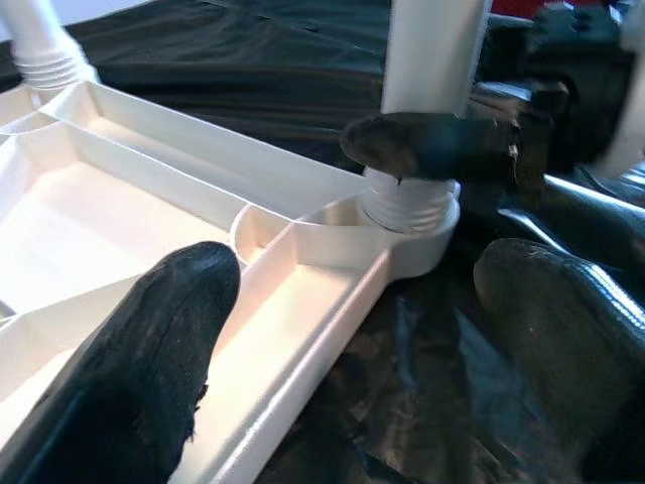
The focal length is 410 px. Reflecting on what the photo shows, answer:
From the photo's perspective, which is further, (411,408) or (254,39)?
(254,39)

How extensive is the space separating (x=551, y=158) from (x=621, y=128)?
0.079 ft

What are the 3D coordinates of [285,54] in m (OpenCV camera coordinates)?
(-0.035, -0.170, 0.366)

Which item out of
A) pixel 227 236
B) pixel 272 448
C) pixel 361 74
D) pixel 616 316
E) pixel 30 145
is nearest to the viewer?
pixel 616 316

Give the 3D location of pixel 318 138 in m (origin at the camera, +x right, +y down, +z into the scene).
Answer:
(-0.004, -0.071, 0.279)

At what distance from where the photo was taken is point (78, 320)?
0.158m

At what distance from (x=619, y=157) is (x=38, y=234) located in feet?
0.888

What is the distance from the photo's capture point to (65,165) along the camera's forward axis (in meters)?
0.257

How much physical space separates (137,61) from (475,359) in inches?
14.12

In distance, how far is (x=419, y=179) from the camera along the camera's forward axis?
168 mm

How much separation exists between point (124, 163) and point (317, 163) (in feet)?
0.392

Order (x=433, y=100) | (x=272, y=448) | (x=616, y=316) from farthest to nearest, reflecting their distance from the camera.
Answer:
(x=433, y=100), (x=272, y=448), (x=616, y=316)

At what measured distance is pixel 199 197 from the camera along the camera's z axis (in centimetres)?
21.4

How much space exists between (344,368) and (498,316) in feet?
0.272

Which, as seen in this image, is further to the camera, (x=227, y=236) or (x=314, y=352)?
(x=227, y=236)

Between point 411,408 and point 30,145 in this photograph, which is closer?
point 411,408

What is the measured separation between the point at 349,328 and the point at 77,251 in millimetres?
146

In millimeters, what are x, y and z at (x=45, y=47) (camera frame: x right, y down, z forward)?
(-190, -133, 276)

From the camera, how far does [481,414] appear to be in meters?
0.147

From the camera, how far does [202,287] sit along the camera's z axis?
0.078 metres

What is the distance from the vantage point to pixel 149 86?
0.330 meters

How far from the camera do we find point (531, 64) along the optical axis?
138 mm

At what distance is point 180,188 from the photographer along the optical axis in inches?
8.65
